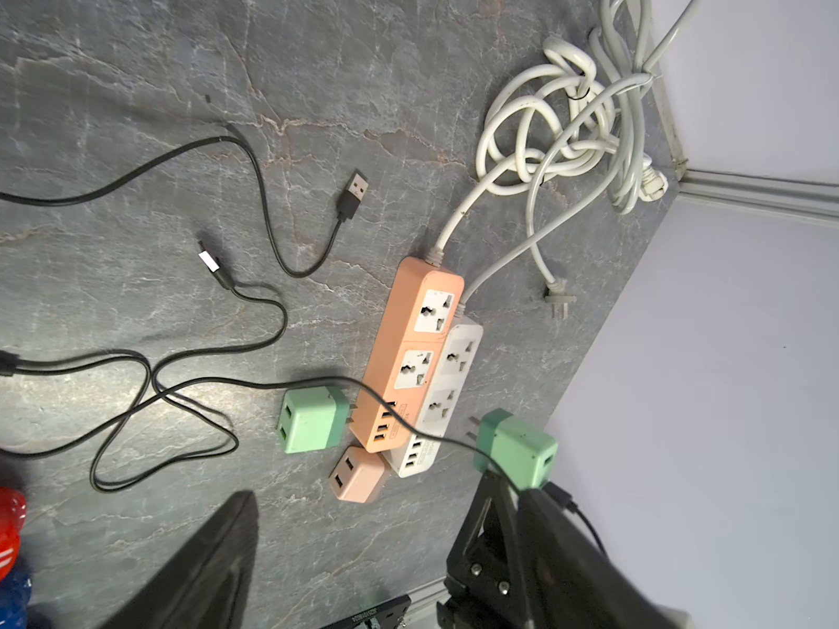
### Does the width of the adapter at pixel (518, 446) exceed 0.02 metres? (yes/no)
yes

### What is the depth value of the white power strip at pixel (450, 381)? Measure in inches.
13.2 inches

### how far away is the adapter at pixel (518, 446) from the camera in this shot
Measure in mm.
234 millimetres

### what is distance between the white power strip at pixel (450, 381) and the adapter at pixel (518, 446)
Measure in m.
0.105 metres

